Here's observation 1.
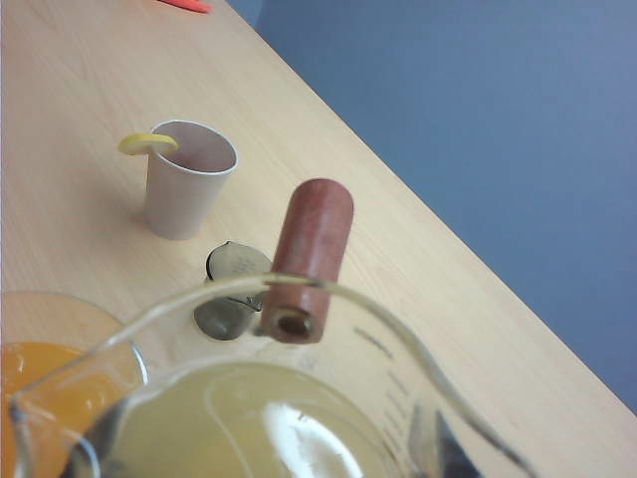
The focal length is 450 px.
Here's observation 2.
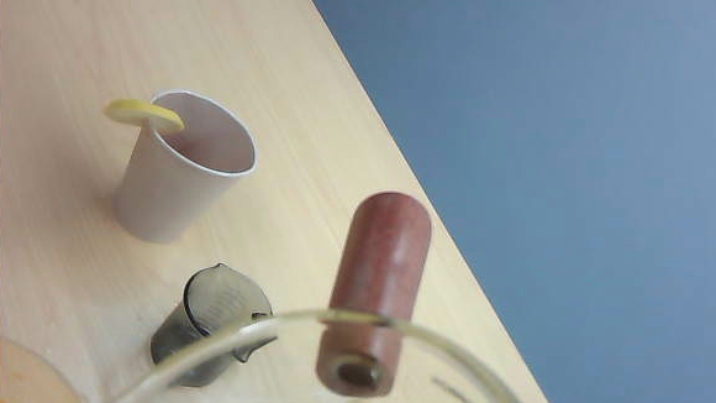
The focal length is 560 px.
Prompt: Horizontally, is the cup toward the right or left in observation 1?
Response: left

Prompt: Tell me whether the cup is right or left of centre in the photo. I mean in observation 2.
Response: left

